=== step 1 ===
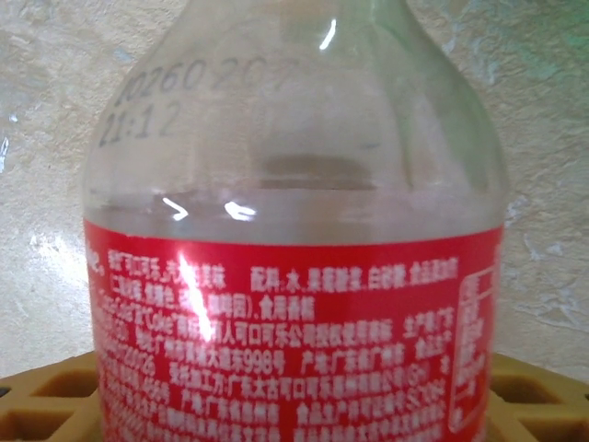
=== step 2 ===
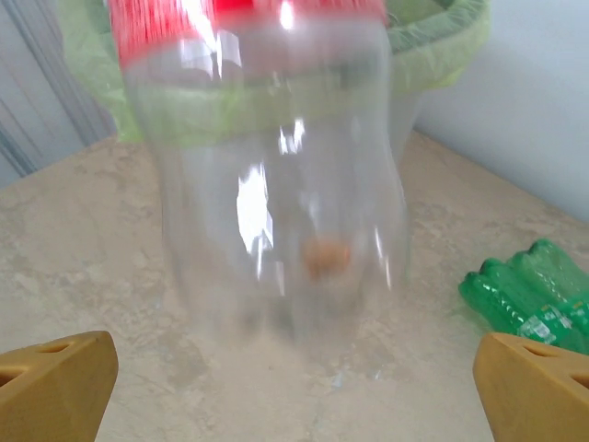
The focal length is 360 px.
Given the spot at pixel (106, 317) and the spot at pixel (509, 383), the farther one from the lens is the spot at pixel (106, 317).
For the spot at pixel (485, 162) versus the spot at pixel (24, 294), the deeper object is the spot at pixel (485, 162).
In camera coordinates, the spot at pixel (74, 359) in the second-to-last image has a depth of 7.5 cm.
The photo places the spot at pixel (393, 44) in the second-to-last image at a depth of 8.3 cm.
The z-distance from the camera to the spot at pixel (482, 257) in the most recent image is 46.6 cm.
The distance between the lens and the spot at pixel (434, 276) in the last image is 45.0 cm.
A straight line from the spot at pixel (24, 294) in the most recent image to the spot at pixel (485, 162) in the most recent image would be 67.9 cm long.
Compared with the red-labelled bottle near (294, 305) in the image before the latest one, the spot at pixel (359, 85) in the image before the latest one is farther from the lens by 3.8 cm.
